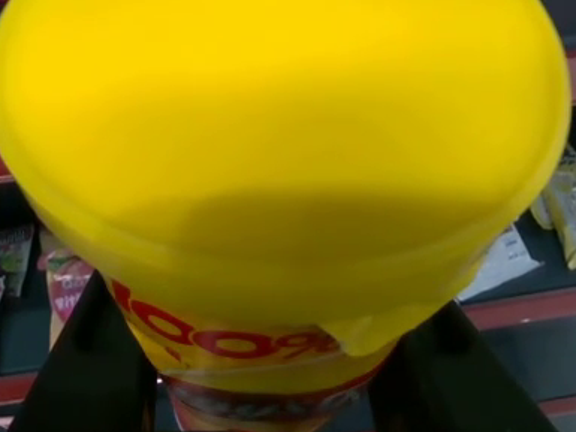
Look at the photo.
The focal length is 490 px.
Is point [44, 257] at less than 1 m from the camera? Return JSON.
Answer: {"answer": true}
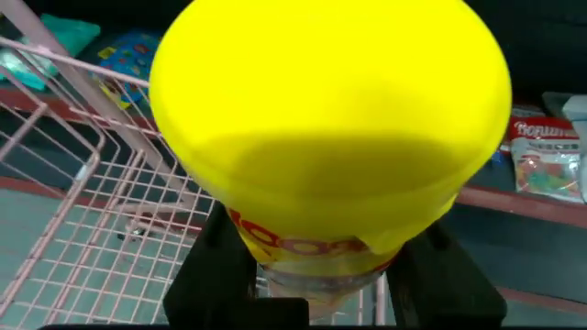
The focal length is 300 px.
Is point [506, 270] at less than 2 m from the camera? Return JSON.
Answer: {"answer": true}
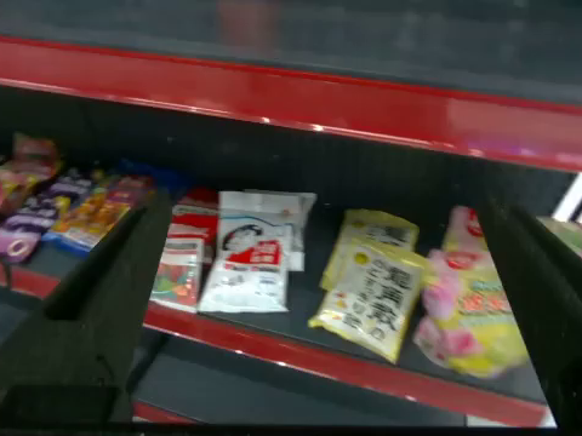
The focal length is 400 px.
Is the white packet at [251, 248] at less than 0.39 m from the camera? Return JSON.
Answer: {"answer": false}
